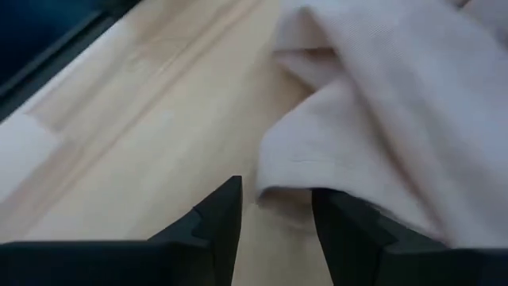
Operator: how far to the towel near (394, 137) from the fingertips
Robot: 2.0 in in a straight line.
